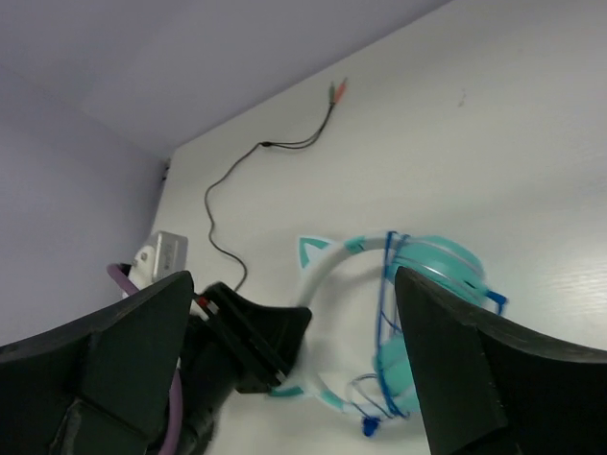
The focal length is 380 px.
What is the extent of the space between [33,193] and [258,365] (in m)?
0.657

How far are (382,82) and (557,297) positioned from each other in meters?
0.370

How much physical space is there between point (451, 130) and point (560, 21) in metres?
0.157

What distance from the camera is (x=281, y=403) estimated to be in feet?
1.416

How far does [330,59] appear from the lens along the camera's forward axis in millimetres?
637

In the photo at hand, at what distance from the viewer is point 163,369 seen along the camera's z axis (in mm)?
120

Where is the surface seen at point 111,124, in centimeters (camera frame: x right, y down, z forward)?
(-42.5, -22.9, 84.0)

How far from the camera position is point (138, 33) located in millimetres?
626

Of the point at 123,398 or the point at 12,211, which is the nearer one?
the point at 123,398

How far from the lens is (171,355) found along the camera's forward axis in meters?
0.127

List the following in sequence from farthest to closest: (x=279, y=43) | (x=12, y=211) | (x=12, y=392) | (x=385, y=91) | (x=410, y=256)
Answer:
1. (x=12, y=211)
2. (x=279, y=43)
3. (x=385, y=91)
4. (x=410, y=256)
5. (x=12, y=392)

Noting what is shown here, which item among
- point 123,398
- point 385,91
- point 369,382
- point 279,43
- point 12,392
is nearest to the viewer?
point 12,392

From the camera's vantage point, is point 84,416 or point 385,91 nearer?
point 84,416

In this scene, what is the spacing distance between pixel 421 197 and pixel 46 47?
2.277 feet

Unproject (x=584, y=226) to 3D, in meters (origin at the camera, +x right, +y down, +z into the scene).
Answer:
(0.238, -0.001, 0.316)

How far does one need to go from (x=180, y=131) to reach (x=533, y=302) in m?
0.755

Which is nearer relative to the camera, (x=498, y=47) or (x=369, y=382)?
(x=369, y=382)

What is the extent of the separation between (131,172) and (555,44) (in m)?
0.830

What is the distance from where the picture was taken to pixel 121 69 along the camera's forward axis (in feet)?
2.290

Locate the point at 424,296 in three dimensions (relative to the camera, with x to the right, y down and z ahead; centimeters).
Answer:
(3.7, 2.1, 11.6)

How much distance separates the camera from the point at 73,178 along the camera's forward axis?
77.8 cm

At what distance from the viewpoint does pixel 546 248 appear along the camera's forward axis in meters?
0.328

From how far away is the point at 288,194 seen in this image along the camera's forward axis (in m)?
0.573
